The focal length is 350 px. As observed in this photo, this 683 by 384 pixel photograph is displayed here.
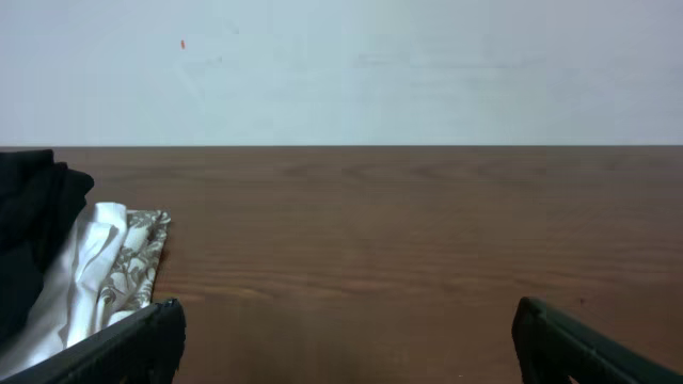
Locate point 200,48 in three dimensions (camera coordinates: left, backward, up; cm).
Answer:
(22.6, -53.9, 22.6)

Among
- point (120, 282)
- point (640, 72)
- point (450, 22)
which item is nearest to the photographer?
point (120, 282)

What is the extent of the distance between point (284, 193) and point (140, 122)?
319 millimetres

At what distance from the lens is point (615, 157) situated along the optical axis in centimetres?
61.1

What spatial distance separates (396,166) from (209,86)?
1.096 ft

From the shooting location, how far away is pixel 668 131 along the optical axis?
25.68 inches

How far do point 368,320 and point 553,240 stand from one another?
25.1 centimetres

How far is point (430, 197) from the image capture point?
47.5 cm

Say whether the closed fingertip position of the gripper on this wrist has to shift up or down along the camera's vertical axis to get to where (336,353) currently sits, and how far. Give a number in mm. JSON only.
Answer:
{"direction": "down", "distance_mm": 93}

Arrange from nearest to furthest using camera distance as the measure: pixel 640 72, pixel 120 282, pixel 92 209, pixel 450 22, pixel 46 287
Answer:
pixel 46 287
pixel 120 282
pixel 92 209
pixel 450 22
pixel 640 72

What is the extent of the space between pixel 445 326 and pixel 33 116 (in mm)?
717

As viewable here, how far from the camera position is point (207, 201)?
0.45 meters

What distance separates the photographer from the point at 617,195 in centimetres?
49.7

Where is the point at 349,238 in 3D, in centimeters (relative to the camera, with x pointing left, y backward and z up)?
(-0.6, -39.6, -5.2)

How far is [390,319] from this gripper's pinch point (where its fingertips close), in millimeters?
223

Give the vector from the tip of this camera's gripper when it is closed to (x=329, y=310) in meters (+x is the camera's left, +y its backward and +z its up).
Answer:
(0.013, -0.212, -0.071)

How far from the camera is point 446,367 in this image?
0.864 ft

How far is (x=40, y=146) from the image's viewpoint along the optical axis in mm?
607

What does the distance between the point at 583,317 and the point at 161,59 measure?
2.112 ft

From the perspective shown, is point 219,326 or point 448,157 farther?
point 448,157

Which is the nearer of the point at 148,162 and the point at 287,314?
the point at 287,314

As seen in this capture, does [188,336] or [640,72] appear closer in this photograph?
[188,336]

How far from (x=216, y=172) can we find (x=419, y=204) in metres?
0.30

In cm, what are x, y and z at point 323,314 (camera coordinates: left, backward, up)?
(1.8, -30.3, -10.6)

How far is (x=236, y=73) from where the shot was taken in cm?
56.1

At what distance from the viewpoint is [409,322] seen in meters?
0.30

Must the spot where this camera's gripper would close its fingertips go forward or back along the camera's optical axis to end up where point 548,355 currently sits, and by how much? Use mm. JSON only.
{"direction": "back", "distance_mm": 17}
